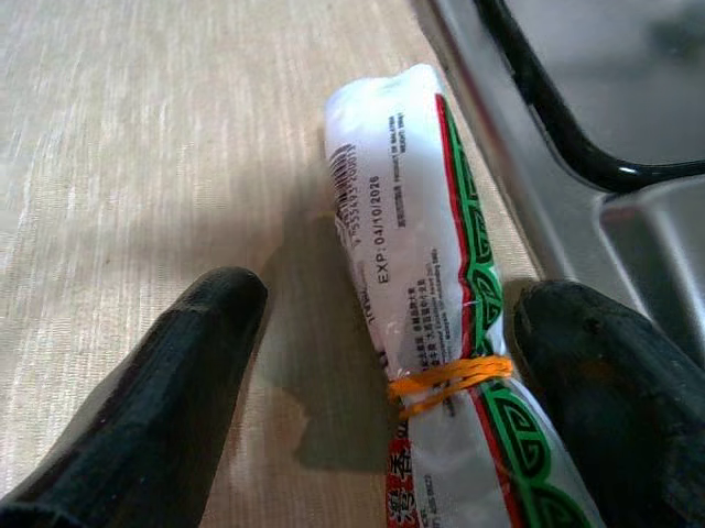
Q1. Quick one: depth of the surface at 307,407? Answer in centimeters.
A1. 9.9

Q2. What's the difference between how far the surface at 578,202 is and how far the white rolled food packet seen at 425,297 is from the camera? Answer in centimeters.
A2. 2.7

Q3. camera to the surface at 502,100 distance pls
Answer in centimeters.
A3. 12.7

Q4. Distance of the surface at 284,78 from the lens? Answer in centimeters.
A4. 15.1

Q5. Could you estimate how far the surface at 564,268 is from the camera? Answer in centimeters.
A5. 10.3

